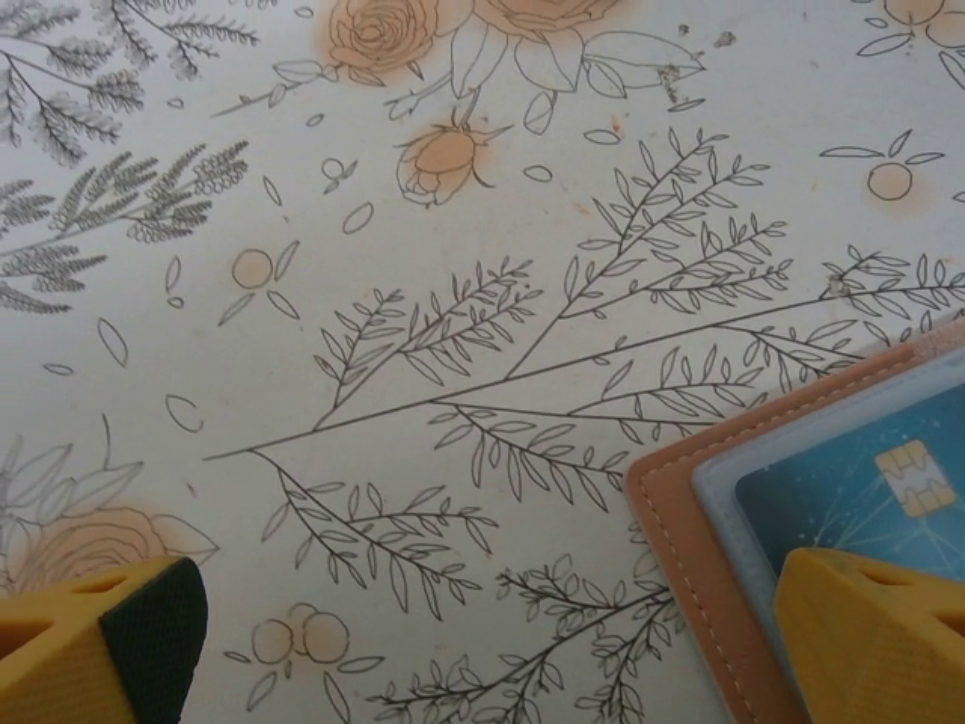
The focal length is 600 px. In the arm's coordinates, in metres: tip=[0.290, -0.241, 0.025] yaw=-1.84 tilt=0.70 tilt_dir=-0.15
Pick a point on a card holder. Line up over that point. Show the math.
Card holder: pixel (759, 694)
Going straight down, the gripper lands at: (498, 572)
Gap right in the image ~ 0.045 m
Gap up in the image ~ -0.020 m
Image right, in the arm's axes = (cos(yaw), sin(yaw)) = (cos(-1.84), sin(-1.84)) = (-0.266, -0.964)
Image up, in the arm's axes = (-sin(yaw), cos(yaw)) = (0.964, -0.266)
Move = gap right * image right + gap up * image up = 0.045 * (-0.266, -0.964) + (-0.020) * (0.964, -0.266) = (-0.031, -0.038) m
New position = tip + move = (0.290, -0.241) + (-0.031, -0.038) = (0.259, -0.279) m
Length of the move = sqrt((-0.031)**2 + (-0.038)**2) = 0.049 m
Lined up before the move (within 0.02 m)? 0.049 >= 0.02, so no
